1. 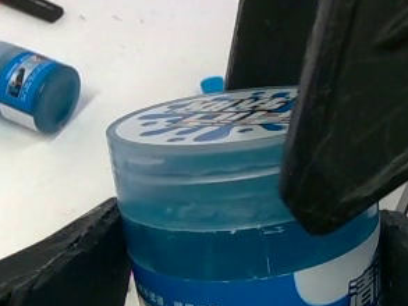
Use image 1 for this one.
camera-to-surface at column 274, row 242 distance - 10.8 cm
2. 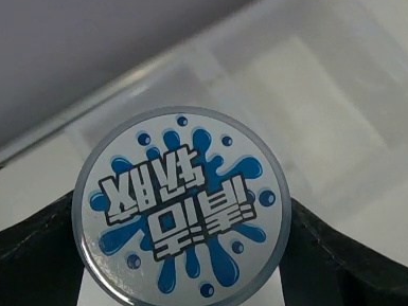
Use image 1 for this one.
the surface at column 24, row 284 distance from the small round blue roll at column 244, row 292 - 4.1 cm
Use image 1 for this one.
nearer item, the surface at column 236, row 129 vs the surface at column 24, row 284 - the surface at column 24, row 284
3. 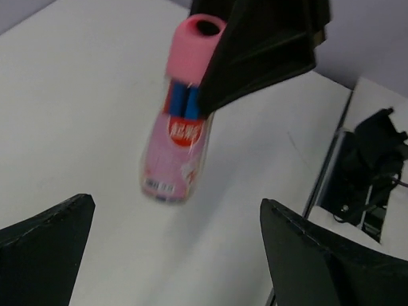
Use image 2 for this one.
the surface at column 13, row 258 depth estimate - 8.8 cm
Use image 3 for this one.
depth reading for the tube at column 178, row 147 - 22.2 cm
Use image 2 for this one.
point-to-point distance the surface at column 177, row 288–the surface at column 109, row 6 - 30.2 cm
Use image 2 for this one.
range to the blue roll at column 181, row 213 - 11.4 cm
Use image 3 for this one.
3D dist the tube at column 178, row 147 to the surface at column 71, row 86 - 45.1 cm
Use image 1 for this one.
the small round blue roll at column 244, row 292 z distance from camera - 11.0 cm
